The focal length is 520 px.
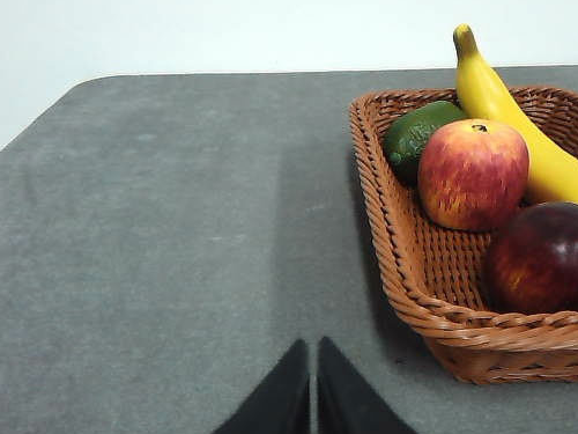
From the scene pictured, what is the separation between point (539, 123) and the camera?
43.6 centimetres

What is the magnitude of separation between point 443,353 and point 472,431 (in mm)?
36

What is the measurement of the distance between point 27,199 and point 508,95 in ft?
1.24

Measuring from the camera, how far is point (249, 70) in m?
0.70

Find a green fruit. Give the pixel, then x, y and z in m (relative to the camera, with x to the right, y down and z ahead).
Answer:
(419, 135), at (0.094, -0.059, 0.379)

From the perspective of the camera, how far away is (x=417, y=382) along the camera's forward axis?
256 mm

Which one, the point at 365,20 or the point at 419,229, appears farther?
the point at 365,20

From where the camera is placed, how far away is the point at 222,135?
1.732ft

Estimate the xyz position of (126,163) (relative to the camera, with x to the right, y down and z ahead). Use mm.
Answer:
(-144, -47, 477)

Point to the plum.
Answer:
(551, 256)

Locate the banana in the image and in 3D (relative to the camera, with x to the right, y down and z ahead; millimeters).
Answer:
(536,145), at (173, -50, 360)

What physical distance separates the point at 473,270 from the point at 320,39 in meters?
0.46

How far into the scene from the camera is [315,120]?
557 mm

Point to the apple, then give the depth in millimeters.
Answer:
(473, 175), 315 millimeters

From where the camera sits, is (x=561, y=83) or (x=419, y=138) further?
(x=561, y=83)

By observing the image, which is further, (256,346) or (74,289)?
(74,289)

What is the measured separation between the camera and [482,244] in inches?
13.31

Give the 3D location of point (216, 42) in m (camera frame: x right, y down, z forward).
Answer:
(-0.092, -0.223, 0.683)

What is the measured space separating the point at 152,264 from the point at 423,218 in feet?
0.61

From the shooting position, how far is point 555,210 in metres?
0.26

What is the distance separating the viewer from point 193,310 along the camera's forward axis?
1.009ft
